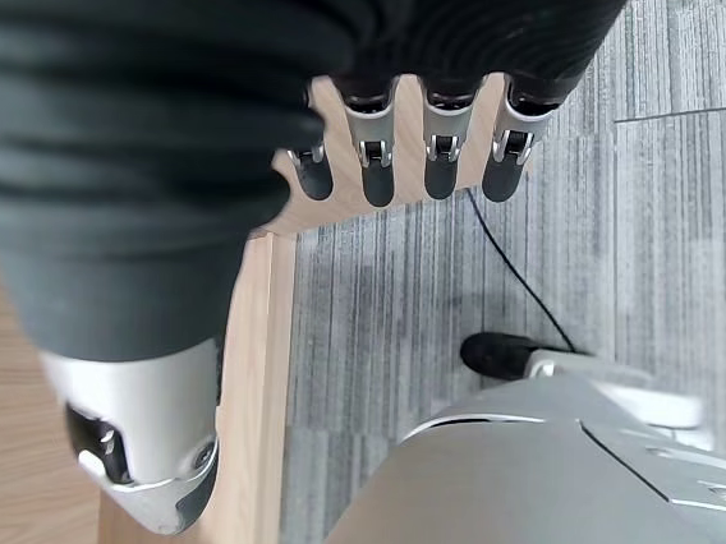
what depth is pixel <698, 359> at
Use cm. Leave out the unit.
Answer:
52.0
Estimate the true distance between pixel <698, 359> and pixel <321, 340>. Use cm. Leave out the unit.
Answer:
53.8
How far is pixel <701, 263> away from pixel <384, 308>, in cm? Leave out the unit.
Answer:
43.8
Quick one: depth of pixel <701, 263>, in cm? Leave out the unit.
Answer:
53.5
What depth would a depth sensor at the camera report for pixel <620, 133>, in cm? Leave out the unit.
Answer:
59.2
Is pixel <641, 175> farther from the camera than pixel <321, 340>, or is it the other way around?
Answer:
pixel <321, 340>
